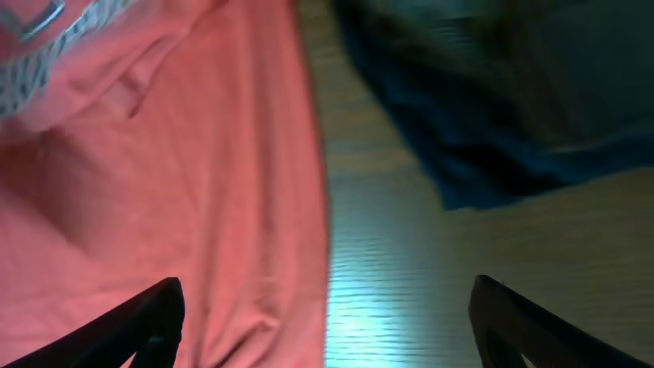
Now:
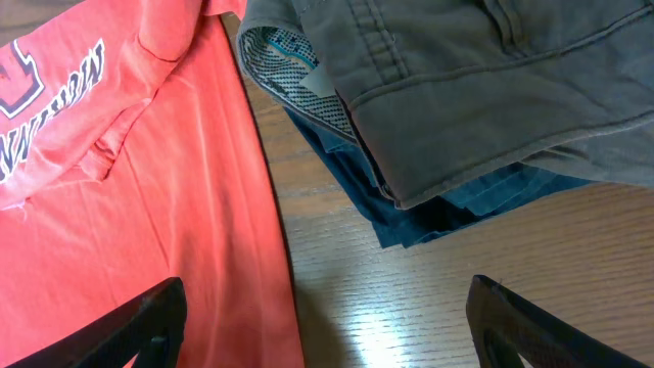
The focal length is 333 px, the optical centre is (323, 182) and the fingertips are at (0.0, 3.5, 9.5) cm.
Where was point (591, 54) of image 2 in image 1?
out of view
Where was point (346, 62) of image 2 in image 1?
out of view
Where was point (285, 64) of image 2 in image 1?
out of view
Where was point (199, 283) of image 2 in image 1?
[230, 238]
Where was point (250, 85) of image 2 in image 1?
[309, 21]
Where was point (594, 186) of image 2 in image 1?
out of view
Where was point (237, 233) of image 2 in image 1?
[276, 189]
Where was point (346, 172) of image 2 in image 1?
[413, 126]
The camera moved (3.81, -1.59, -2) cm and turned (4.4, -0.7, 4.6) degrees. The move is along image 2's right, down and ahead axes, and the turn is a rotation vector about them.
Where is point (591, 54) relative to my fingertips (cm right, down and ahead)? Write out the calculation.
In image 1: out of view, so can't triangulate
Depth by eye ≈ 11.1 cm
Right of the camera = (x - centre x) * depth / focal length = (591 - 323) * 11.1 / 333 = 8.9 cm
Down from the camera = (y - centre y) * depth / focal length = (54 - 182) * 11.1 / 333 = -4.3 cm
Offset = (right, down, depth) - fingertips = (8.9, -4.3, 11.1) - (0.0, 3.5, 9.5) = (8.9, -7.8, 1.6) cm
Between the fingers? no
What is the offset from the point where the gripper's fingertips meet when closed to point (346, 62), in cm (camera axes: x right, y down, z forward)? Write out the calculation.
In image 1: out of view, so can't triangulate
Depth by eye ≈ 10.9 cm
Right of the camera = (x - centre x) * depth / focal length = (346 - 323) * 10.9 / 333 = 0.8 cm
Down from the camera = (y - centre y) * depth / focal length = (62 - 182) * 10.9 / 333 = -3.9 cm
Offset = (right, down, depth) - fingertips = (0.8, -3.9, 10.9) - (0.0, 3.5, 9.5) = (0.8, -7.4, 1.4) cm
Between the fingers? no
